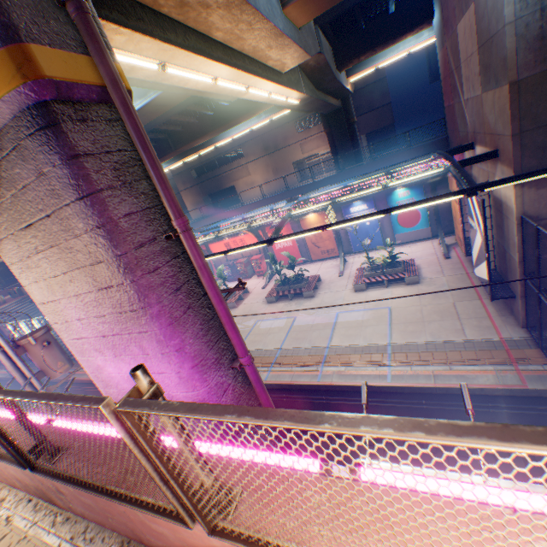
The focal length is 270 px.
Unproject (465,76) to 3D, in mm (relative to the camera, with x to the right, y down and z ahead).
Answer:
(8578, -8807, 12227)

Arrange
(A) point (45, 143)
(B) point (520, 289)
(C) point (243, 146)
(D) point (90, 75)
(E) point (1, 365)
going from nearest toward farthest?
(A) point (45, 143), (D) point (90, 75), (B) point (520, 289), (E) point (1, 365), (C) point (243, 146)

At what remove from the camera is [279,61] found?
11336mm

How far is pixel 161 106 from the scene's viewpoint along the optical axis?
13594mm

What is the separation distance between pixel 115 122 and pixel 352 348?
1305cm

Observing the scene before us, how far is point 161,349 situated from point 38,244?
237 cm

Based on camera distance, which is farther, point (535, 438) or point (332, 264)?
point (332, 264)

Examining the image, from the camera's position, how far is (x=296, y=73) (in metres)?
14.9

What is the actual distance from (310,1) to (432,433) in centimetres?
1317

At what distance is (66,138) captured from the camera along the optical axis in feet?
10.3

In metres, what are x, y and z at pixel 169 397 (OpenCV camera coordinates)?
(-1.78, 2.13, 4.69)

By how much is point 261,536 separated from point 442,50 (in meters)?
22.2

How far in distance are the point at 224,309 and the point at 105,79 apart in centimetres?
342

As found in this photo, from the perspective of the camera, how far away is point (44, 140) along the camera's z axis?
3121 mm

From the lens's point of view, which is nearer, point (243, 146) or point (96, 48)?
point (96, 48)

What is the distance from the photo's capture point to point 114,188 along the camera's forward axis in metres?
3.51

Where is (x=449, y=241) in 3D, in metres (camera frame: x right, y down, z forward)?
(13.18, -2.41, 20.53)

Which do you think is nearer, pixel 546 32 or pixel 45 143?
pixel 45 143

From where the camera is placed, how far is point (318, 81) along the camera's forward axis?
17734mm

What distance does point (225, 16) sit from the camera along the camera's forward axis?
7.00m

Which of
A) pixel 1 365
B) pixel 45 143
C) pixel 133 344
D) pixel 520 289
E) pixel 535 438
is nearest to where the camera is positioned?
pixel 535 438

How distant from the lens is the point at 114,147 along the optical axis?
3.60 m

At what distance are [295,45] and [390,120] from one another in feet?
105
